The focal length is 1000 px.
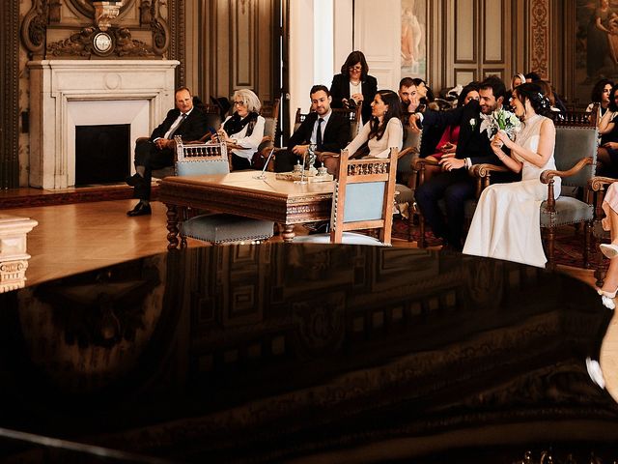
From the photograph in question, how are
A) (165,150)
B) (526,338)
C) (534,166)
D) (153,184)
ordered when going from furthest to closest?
1. (153,184)
2. (165,150)
3. (534,166)
4. (526,338)

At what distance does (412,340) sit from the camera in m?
2.00

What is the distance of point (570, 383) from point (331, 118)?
6.63m

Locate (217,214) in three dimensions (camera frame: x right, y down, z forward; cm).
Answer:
(-60, -12, 655)

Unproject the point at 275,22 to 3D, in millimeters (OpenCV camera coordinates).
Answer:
(-428, -2686, 12820)

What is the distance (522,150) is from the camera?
6.46m

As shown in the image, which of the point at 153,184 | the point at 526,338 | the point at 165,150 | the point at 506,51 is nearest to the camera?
the point at 526,338

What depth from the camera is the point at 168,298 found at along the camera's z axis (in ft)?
7.55

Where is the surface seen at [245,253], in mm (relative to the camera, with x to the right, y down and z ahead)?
(-183, 63, 2887)

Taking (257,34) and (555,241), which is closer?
(555,241)

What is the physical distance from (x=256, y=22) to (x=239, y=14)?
247mm

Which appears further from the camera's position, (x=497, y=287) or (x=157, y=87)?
(x=157, y=87)

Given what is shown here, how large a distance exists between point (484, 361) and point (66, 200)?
914 cm

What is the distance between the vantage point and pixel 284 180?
6.27 metres

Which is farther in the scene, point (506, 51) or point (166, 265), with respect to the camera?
point (506, 51)

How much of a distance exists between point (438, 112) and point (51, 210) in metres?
4.24

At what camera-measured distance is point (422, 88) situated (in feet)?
36.1

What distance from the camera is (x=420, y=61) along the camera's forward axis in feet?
45.9

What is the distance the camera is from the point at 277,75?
1298cm

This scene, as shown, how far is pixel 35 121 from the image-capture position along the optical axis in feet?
36.6

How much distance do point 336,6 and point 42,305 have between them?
1092 centimetres

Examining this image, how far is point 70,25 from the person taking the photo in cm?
1129

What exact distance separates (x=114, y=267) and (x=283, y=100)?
34.6 ft
